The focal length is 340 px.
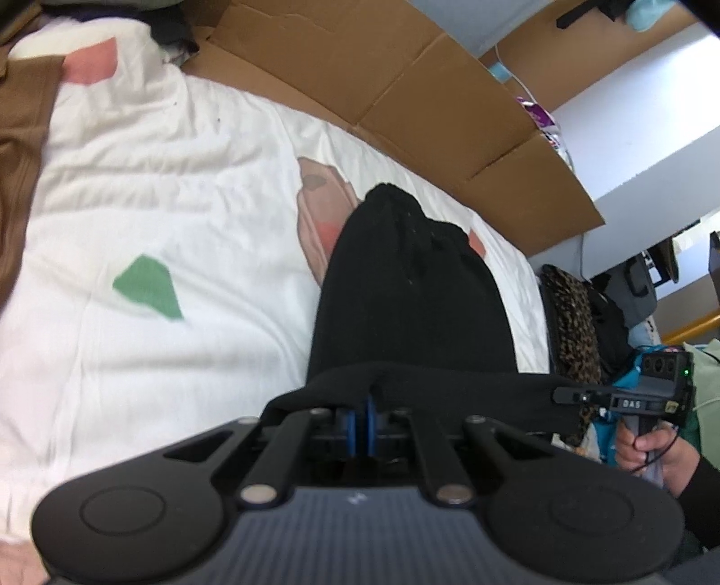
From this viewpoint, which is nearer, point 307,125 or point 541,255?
point 307,125

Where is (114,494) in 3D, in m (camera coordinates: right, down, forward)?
(-0.050, 0.036, 0.046)

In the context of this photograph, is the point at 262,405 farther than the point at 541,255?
No

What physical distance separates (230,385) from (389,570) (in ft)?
0.606

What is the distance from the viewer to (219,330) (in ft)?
0.681

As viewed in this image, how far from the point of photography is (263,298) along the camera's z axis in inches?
9.25

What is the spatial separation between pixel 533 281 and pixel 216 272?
56.0 cm

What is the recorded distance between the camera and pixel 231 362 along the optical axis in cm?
20.8

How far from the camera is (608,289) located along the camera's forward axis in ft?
2.613

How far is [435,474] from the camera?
0.211 feet

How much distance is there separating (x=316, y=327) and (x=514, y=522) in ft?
0.654

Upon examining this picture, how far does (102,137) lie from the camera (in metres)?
0.169

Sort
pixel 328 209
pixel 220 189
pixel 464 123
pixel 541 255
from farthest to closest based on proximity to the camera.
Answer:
pixel 541 255 → pixel 464 123 → pixel 328 209 → pixel 220 189

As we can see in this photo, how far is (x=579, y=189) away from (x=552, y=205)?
0.063 meters

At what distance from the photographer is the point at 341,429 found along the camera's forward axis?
10.1cm

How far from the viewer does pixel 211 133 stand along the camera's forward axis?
24.2cm

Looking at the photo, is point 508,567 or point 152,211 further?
point 152,211

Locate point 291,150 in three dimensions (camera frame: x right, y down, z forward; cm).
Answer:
(-6.8, -16.1, 29.6)

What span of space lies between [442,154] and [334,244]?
0.294 metres

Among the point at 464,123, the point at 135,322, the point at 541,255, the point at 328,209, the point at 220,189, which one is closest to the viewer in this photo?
the point at 135,322

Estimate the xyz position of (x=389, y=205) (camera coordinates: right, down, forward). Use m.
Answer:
(0.028, -0.108, 0.319)

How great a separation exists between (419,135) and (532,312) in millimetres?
343

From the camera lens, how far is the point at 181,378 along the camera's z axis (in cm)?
18.5
